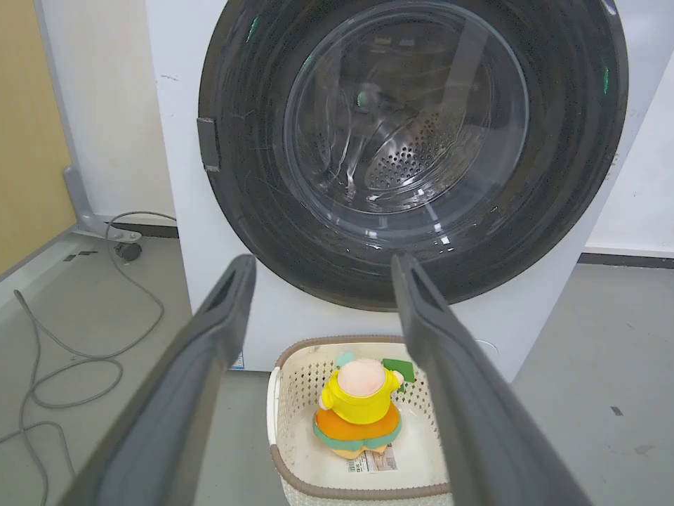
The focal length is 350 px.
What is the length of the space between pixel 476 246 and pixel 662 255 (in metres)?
1.108

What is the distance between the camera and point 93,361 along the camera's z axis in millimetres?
701

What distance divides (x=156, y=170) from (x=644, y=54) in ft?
3.615

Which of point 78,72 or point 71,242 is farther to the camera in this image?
point 71,242

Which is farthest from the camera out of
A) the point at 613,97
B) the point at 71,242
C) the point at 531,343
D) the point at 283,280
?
the point at 71,242

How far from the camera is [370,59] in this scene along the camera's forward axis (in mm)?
416

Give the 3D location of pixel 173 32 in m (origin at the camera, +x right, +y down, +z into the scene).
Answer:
(-0.183, -0.247, 0.370)

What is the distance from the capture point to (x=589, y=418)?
2.182ft

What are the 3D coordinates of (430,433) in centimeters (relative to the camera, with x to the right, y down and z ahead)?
(16.2, 31.5, 60.6)

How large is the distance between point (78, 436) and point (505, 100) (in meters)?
0.841

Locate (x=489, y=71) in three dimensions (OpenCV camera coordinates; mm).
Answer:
(187, -223, 415)

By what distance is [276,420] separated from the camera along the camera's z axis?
0.463 metres

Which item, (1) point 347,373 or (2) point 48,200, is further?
(2) point 48,200

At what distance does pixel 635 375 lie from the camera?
0.762 meters

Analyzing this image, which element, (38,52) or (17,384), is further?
(38,52)

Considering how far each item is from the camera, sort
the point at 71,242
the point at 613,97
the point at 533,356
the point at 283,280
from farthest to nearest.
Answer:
the point at 71,242
the point at 533,356
the point at 283,280
the point at 613,97

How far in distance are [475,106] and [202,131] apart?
0.347m

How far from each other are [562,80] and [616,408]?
0.670m

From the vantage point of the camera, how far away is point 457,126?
18.39 inches

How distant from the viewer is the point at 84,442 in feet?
1.846

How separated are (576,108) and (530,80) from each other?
0.202 ft

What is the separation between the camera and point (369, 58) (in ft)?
1.365

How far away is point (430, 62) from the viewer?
41.8 centimetres
